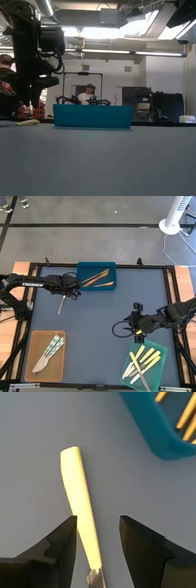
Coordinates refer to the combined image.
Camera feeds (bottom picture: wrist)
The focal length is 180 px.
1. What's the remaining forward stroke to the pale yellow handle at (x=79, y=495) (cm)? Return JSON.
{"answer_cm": 7.6}
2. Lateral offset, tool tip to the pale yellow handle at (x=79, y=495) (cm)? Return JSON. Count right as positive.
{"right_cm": -1.3}
